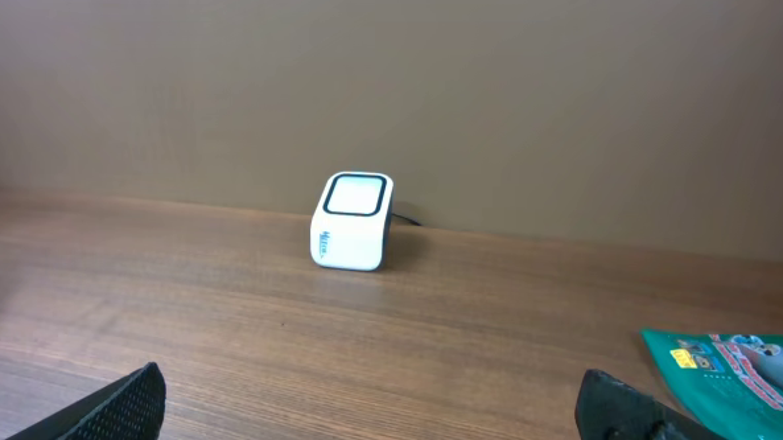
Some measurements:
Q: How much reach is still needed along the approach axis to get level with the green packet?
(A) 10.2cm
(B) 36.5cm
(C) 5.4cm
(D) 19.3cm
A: (D) 19.3cm
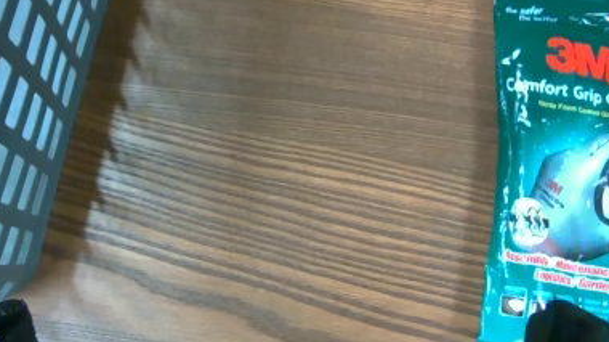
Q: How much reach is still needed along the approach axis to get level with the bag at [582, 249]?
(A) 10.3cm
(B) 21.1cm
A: (B) 21.1cm
